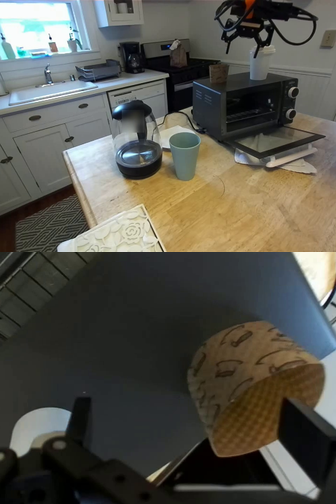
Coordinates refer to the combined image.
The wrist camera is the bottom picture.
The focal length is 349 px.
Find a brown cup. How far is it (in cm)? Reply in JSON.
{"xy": [247, 381], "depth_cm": 21.5}
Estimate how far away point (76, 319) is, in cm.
23.3
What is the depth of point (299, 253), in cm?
46.7
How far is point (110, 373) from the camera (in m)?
0.268
